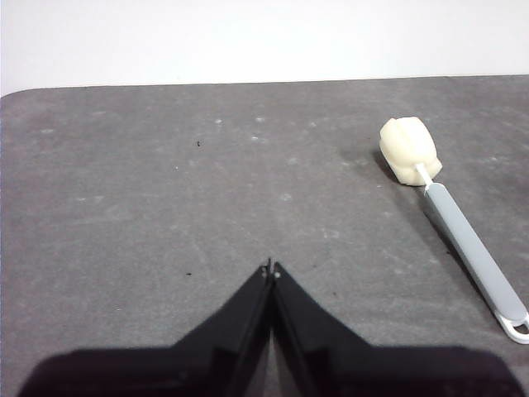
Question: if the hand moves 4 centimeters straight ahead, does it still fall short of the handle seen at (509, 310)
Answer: Yep.

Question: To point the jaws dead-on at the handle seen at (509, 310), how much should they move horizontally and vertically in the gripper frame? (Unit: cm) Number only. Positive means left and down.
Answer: -16.4, 9.1

